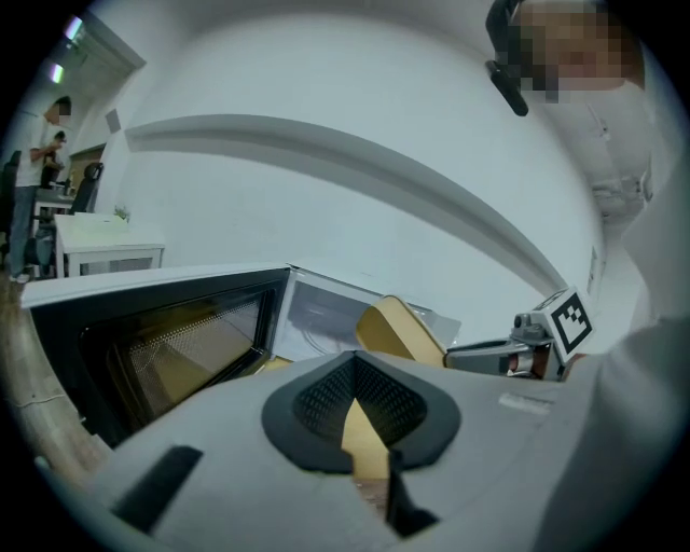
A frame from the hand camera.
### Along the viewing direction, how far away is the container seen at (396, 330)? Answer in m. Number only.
0.207

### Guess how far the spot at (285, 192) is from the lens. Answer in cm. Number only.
66.8

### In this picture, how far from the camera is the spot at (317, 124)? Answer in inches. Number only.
19.2

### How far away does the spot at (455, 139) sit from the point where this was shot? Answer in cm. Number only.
49.8

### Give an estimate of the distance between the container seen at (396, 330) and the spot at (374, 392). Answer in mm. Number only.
133

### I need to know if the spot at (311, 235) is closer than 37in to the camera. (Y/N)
Y

